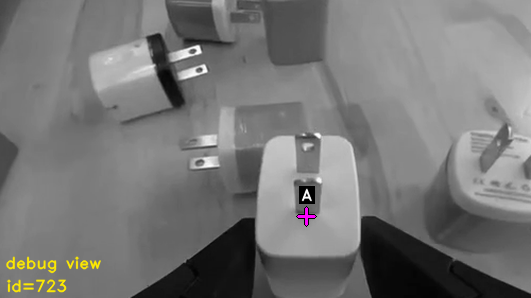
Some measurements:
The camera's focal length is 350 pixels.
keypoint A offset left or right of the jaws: Left: 0.5 cm
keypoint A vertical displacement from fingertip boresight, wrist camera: Up: 1.3 cm
